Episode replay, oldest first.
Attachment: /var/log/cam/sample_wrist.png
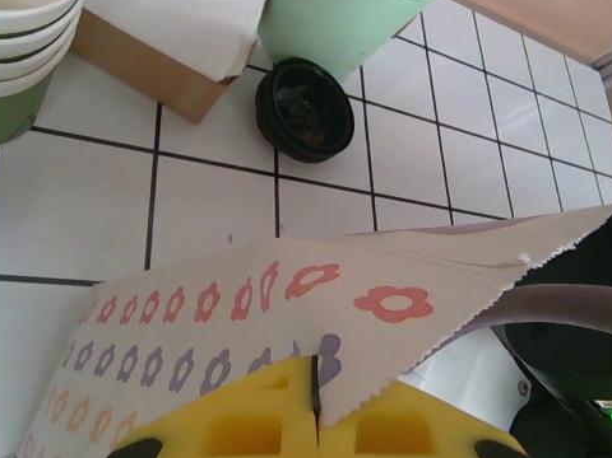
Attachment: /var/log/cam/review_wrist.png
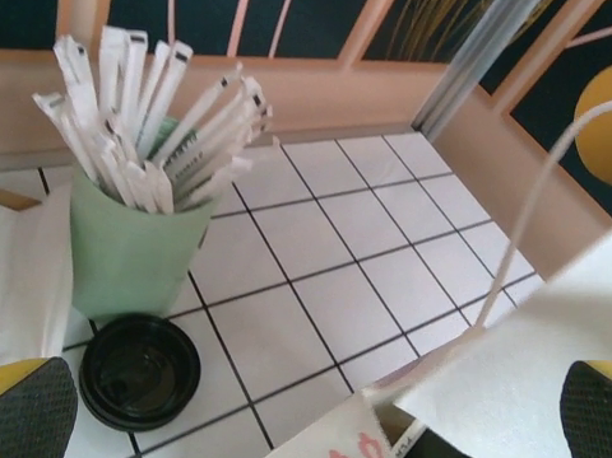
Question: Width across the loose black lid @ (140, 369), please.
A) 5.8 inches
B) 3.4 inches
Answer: B)

